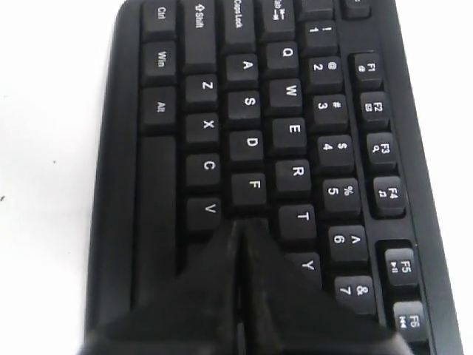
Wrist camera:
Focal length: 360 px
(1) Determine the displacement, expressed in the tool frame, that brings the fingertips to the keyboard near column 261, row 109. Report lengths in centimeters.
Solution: 1 right, 4 up, 6 forward
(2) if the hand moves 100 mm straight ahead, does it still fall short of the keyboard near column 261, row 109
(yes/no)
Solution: No.
